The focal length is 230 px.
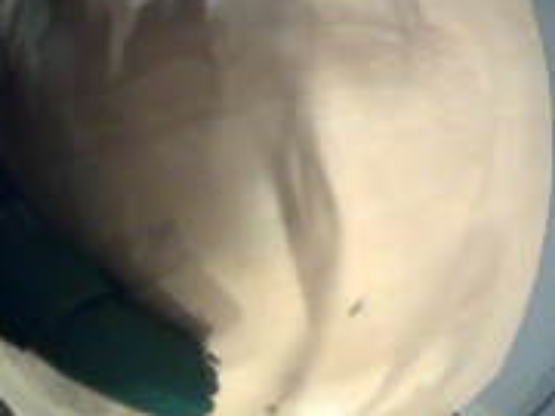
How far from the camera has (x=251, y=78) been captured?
61 mm

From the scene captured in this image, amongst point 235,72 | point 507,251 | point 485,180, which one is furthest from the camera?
point 507,251

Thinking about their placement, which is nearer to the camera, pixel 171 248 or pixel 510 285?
pixel 171 248

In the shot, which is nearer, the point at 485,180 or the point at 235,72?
the point at 235,72

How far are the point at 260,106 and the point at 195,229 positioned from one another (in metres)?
0.041

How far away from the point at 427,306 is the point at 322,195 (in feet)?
0.287

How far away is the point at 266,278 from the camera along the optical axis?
77 millimetres

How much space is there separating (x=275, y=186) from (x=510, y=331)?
305mm

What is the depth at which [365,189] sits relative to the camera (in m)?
0.076

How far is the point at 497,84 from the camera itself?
7.7 centimetres

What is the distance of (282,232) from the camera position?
7.4 cm

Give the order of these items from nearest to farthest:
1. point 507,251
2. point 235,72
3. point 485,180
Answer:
1. point 235,72
2. point 485,180
3. point 507,251

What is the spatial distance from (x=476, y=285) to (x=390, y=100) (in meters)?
0.128

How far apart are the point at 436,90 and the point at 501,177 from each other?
0.071 m

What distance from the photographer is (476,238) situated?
0.316 feet

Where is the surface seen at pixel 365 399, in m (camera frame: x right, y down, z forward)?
(0.048, 0.119, 0.110)

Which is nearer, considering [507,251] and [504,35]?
[504,35]

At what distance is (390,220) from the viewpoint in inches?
3.18

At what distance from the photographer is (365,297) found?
0.088 metres

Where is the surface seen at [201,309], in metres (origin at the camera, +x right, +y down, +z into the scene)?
(-0.027, 0.034, 0.075)

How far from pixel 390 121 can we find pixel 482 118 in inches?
2.39

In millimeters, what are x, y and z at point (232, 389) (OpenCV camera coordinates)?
(-23, 80, 87)

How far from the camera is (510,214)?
10.1 centimetres
